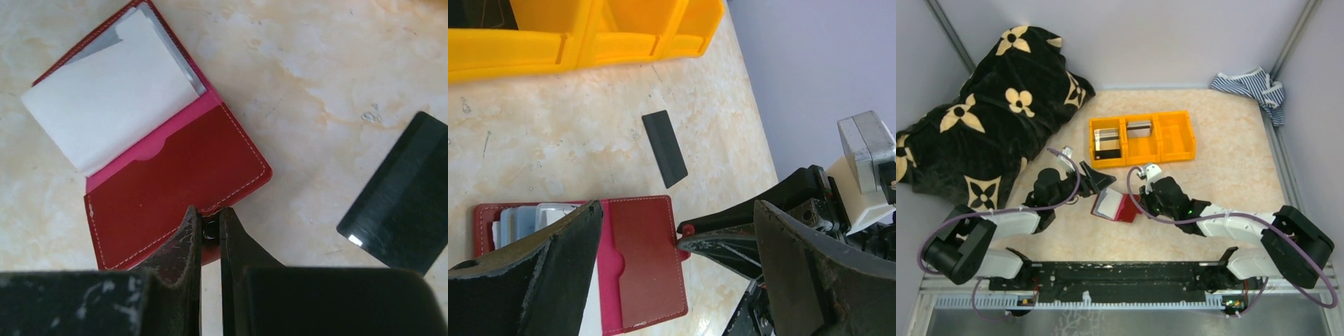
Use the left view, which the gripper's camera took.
How far is it from the dark card @ (421, 192) over to the grey card @ (187, 70)? Give it in millimeters. Tell me briefly. Close to 151 mm.
How far is it from the open red card holder @ (179, 182) over to the marbled beige table @ (319, 84)? Give it in millimeters. Tell me briefly. Close to 103 mm.
From this vantage point, how far off is the marbled beige table @ (319, 84)? Give it in millimeters. Tell me briefly. Approximately 183 mm.
How much is the width of the white card @ (113, 108)? Give it in millimeters. Tell me briefly. Around 57 mm, I'd say.
